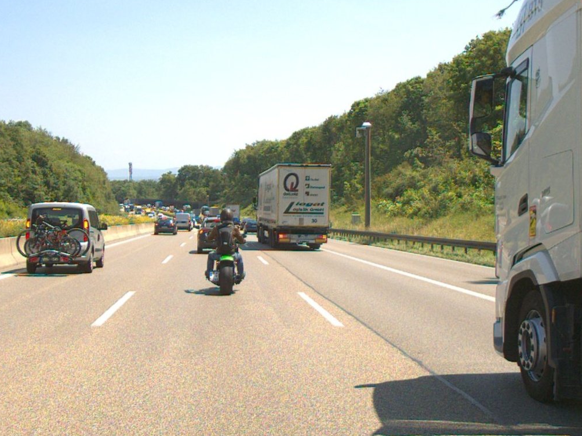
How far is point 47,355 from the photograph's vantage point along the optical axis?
33.7ft

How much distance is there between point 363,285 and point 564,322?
14106mm

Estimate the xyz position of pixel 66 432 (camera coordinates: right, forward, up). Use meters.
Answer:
(-1.60, 6.59, -1.46)

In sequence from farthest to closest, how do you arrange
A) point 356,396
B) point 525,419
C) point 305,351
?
point 305,351
point 356,396
point 525,419

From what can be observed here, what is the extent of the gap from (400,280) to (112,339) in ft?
43.2

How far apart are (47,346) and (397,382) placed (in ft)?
14.5

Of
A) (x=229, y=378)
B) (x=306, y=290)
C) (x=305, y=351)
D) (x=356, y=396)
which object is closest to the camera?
(x=356, y=396)

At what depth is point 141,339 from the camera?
38.3 feet

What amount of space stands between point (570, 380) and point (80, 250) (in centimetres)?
1815

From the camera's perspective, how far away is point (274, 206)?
46.8 meters

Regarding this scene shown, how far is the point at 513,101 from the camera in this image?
344 inches

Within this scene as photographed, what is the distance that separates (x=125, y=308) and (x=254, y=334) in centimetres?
415

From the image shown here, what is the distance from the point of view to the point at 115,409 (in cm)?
741

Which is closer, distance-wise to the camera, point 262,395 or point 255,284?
point 262,395

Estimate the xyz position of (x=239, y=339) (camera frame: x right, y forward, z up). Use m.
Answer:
(-0.65, 11.84, -1.47)

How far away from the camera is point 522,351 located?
8.57 m

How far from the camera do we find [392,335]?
41.5ft

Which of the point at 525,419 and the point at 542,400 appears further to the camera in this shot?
the point at 542,400

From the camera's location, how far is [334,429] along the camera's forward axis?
685cm

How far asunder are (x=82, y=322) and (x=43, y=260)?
32.0 ft

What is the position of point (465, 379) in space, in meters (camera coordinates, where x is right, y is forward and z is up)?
(1.67, 9.14, -1.49)

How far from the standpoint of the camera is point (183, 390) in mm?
8317

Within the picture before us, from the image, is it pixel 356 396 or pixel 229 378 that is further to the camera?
pixel 229 378
